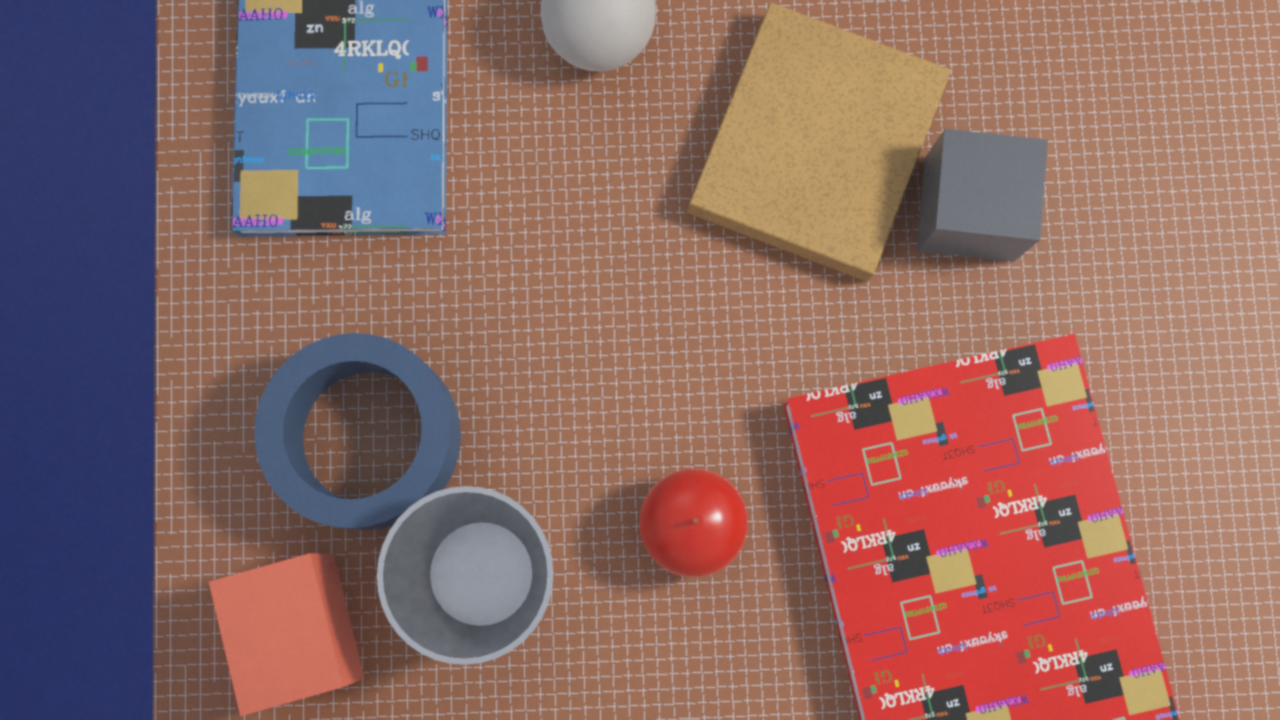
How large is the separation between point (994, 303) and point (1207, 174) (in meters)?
0.15

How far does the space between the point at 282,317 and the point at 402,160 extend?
0.12 m

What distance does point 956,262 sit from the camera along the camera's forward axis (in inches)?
33.59

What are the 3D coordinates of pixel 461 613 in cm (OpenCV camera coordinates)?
(-10.1, 14.4, 82.1)

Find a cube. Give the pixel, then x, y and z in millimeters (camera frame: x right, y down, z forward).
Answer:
[982,195], at (189, -91, 800)

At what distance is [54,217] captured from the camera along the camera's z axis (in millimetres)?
1628

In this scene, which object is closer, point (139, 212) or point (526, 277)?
point (526, 277)

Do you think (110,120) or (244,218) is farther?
(110,120)

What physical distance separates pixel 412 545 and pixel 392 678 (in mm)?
88

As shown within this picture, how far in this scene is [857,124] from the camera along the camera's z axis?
0.84m

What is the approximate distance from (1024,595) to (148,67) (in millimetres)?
1242

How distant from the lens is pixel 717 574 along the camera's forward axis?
32.59 inches

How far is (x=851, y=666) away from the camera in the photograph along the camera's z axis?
2.654 ft

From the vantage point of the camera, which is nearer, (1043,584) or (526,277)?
(1043,584)

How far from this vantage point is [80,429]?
1.59 metres

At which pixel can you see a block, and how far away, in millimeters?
(286, 631), 765 millimeters

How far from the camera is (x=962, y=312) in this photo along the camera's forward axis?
2.785 ft

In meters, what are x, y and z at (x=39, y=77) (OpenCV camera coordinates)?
(-0.685, -0.322, 1.651)

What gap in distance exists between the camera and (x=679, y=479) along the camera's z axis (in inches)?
31.12
